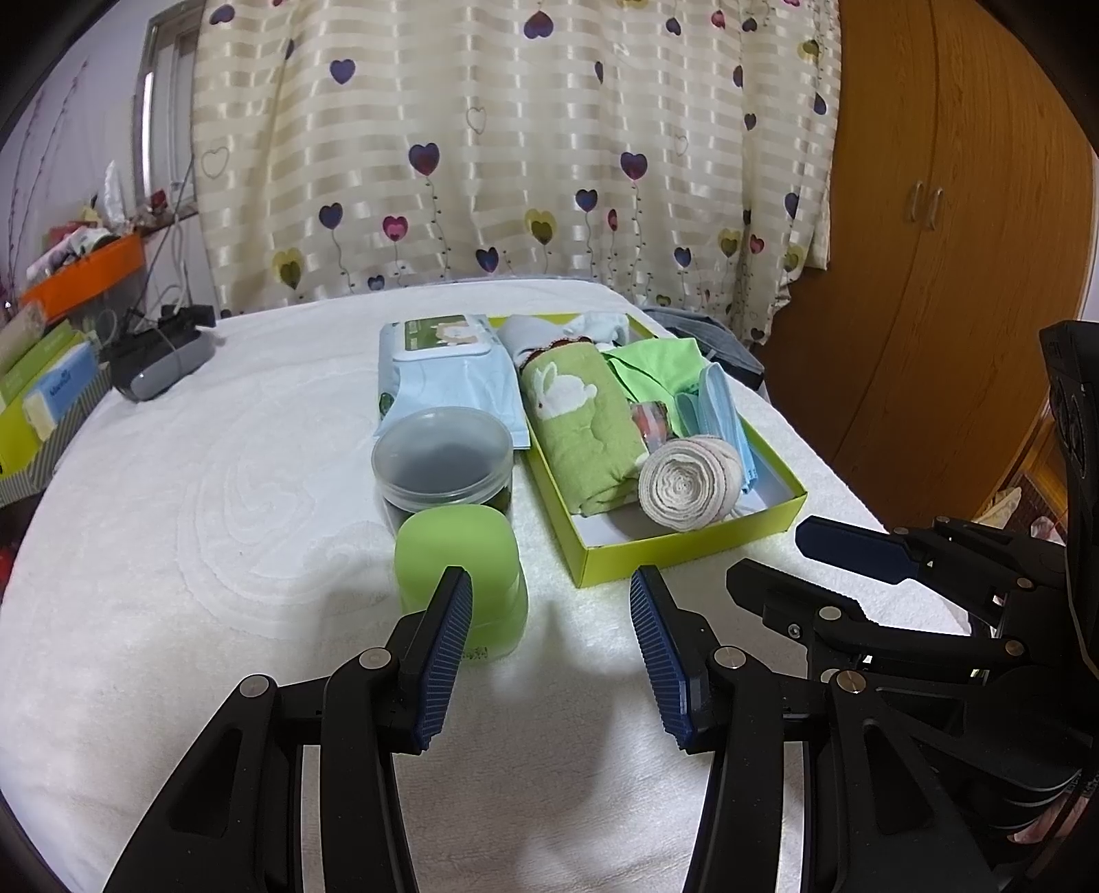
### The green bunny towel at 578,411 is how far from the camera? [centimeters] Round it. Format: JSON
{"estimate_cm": 25}

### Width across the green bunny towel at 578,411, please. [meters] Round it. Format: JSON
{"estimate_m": 0.06}

